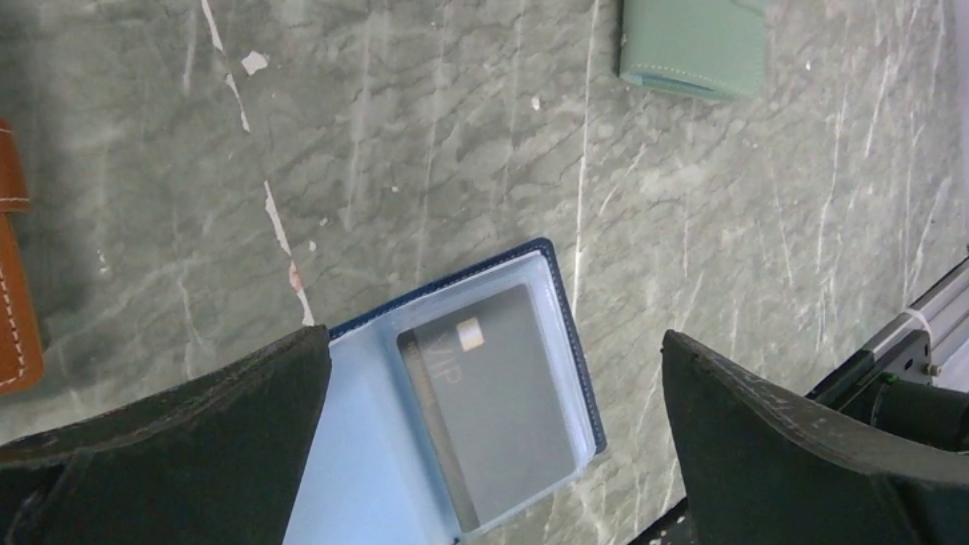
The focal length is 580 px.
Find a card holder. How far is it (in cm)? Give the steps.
Pixel: (461, 429)
Edge pixels: (369, 312), (466, 538)
Apparent span = sqrt((466 - 369)**2 + (538 - 312)**2) = 246 px
Physical span ~ 9.5 cm
Depth = focal length * physical span / apparent span = 580 * 9.5 / 246 = 22.4 cm
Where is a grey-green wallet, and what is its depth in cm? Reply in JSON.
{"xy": [693, 23], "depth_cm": 25.9}
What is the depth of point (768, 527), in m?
0.086
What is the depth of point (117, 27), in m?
0.160
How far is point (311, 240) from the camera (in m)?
0.195
